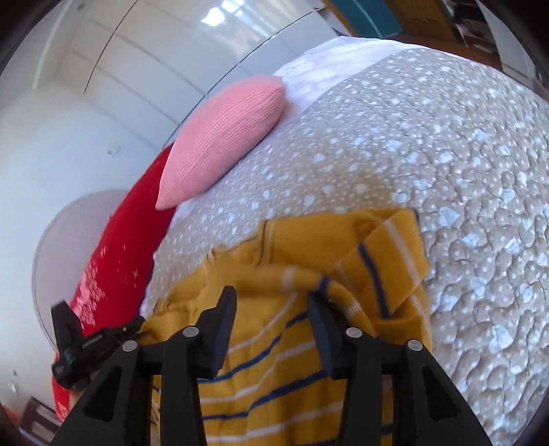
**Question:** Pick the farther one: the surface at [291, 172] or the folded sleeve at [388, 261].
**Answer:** The surface at [291, 172] is the farther one.

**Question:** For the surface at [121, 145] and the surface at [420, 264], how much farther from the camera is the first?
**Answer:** It's 1531 millimeters deeper.

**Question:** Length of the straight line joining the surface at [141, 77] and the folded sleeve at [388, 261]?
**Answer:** Estimated: 2357 millimeters.

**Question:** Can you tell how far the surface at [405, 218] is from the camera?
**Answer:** 111 millimeters or so.

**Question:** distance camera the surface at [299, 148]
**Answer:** Approximately 297 millimeters.

